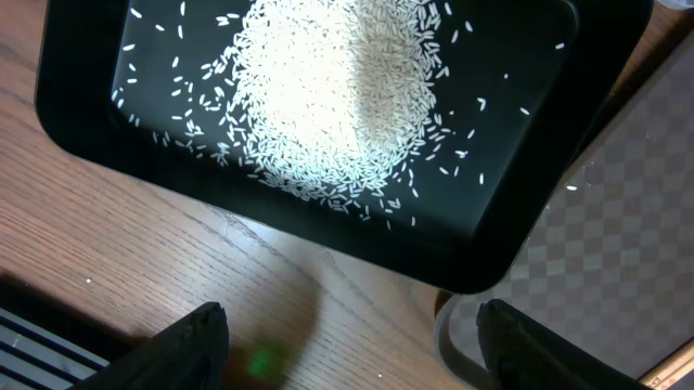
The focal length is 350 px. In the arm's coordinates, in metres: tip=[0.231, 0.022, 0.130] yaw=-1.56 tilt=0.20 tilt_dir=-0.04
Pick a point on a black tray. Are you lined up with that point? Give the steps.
Black tray: at (457, 252)
Spot straight below the gripper: (346, 194)
Gap right in the picture ≈ 0.076 m
Gap up in the picture ≈ -0.040 m
Picture right, in the arm's axes = (cos(yaw), sin(yaw)) = (cos(-1.56), sin(-1.56)) = (0.011, -1.000)
Picture up, in the arm's axes = (-sin(yaw), cos(yaw)) = (1.000, 0.011)
Move = gap right × picture right + gap up × picture up = 0.076 × (0.011, -1.000) + (-0.040) × (1.000, 0.011) = (-0.039, -0.076) m
Goal = tip + move = (0.231, 0.022) + (-0.039, -0.076) = (0.192, -0.054) m
Length of the move = √((-0.039)² + (-0.076)²) = 0.085 m
Lined up (within 0.02 m)? 0.085 ≥ 0.02, so no
